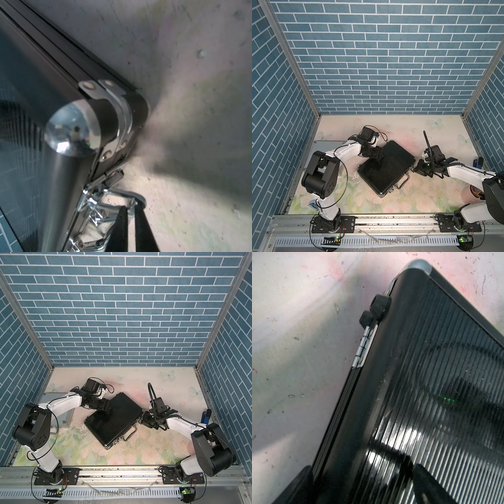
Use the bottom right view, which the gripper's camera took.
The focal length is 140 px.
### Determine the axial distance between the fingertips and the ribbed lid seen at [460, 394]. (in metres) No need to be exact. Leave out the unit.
0.03

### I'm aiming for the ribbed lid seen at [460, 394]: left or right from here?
right

